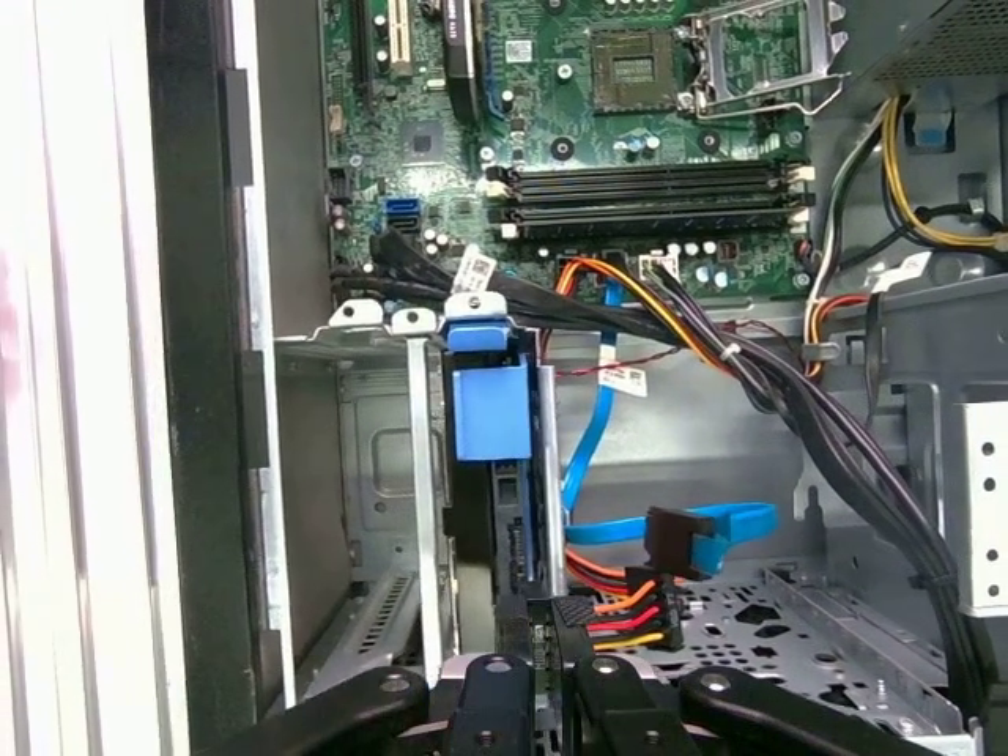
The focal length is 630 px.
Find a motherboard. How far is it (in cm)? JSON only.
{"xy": [541, 133], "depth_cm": 31.9}
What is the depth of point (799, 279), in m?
0.317
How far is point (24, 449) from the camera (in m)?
0.341
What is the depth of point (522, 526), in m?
0.185
